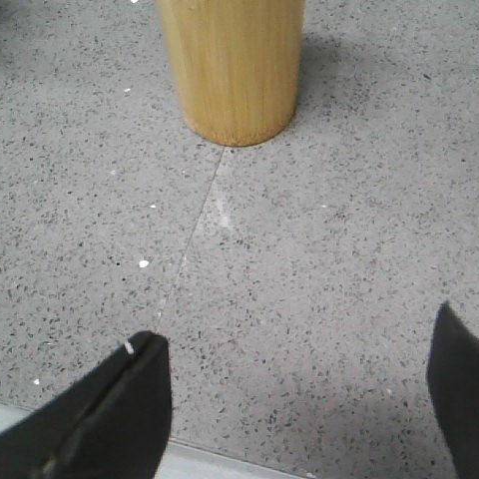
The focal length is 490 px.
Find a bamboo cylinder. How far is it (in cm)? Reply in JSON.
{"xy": [234, 49], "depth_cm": 25.4}
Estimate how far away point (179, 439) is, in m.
0.242
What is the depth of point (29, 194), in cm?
30.3
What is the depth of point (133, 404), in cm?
9.3
